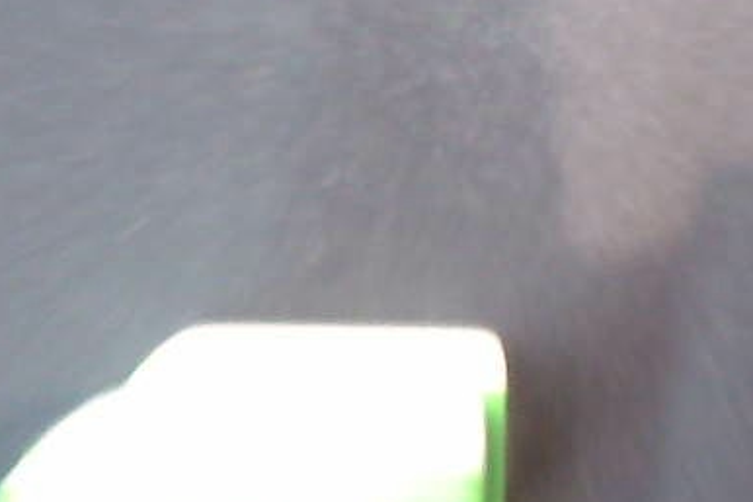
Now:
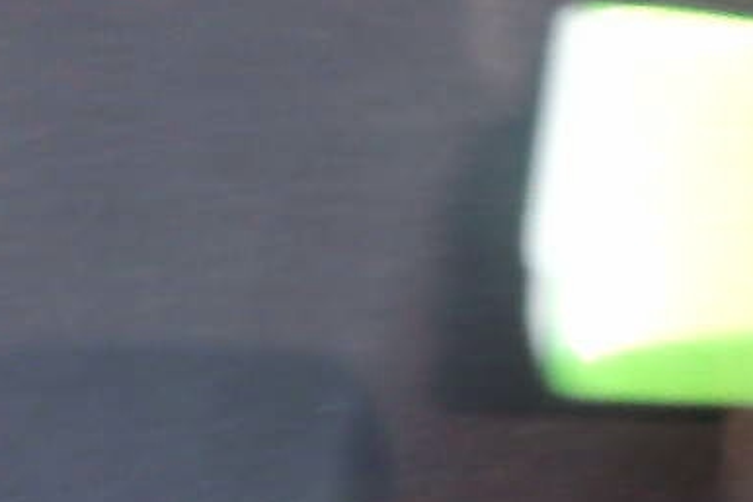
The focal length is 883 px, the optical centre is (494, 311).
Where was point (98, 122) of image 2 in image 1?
out of view
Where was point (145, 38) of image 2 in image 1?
out of view
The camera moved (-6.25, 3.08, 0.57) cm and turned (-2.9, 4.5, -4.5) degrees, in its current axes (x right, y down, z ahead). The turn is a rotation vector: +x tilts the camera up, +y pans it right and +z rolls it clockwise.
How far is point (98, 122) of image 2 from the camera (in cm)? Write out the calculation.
In image 1: out of view, so can't triangulate
Depth by eye ≈ 11.1 cm
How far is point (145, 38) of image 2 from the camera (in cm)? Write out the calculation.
In image 1: out of view, so can't triangulate
Depth by eye ≈ 10.9 cm
